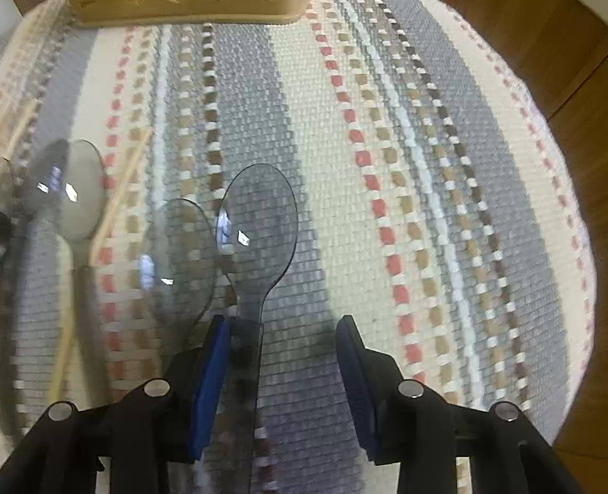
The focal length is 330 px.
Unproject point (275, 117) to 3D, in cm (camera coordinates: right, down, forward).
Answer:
(-1.4, -6.5, 15.7)

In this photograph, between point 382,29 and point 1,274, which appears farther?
point 382,29

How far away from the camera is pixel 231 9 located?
0.169 m

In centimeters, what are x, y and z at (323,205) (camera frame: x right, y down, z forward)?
(0.9, -1.8, 14.5)

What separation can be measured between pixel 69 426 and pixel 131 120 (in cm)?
15.4

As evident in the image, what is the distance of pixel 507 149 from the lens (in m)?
0.162

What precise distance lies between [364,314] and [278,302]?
0.118ft

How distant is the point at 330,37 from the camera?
0.177 meters

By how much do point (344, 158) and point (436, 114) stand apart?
6.5 centimetres

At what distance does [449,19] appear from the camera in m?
0.195

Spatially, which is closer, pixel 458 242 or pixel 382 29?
pixel 458 242

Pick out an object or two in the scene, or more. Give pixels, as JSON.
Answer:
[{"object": "clear spoon", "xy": [257, 230]}]

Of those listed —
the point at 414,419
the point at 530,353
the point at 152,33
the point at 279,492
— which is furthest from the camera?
the point at 152,33

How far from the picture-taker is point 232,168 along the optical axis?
5.81 inches

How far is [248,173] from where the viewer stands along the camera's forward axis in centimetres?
14.7

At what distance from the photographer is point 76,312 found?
12.5 centimetres

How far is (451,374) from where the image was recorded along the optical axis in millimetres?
128

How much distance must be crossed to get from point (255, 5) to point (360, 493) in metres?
0.270
